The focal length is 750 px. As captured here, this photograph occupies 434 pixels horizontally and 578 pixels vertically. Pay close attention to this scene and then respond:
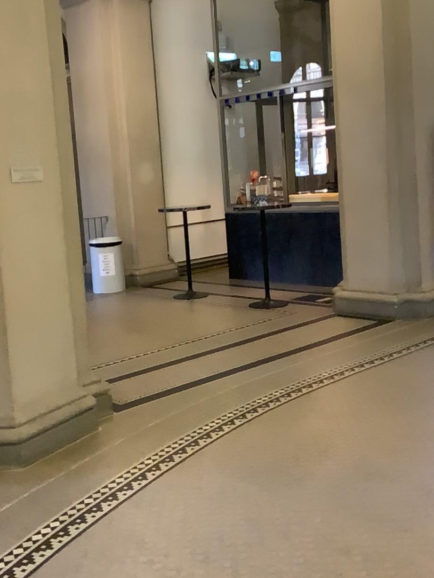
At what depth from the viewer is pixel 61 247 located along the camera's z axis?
445 cm

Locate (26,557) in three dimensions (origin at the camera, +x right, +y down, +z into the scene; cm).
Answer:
(-78, 109, 313)

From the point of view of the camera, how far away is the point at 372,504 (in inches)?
135

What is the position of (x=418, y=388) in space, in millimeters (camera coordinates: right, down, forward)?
(1296, 633, 4955)

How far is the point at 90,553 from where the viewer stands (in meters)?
3.13

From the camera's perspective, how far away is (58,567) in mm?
3037

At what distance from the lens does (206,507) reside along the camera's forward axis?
3.48m

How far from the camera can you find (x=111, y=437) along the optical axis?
4.44 metres

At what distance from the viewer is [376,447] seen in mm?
4058

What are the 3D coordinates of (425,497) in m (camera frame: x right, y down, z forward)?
(0.93, 0.92, 3.47)

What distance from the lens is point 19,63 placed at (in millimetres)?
4100

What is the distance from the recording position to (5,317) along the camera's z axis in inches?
162
